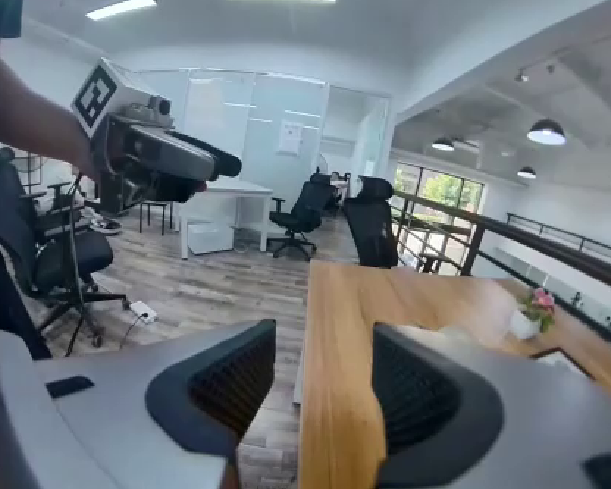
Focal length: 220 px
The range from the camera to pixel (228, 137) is 2957 millimetres.
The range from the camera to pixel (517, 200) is 5428 millimetres.
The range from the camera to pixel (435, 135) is 4781 millimetres.
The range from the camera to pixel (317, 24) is 2301 millimetres.
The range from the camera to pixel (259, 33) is 2397 millimetres.
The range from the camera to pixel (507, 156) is 4454 millimetres.
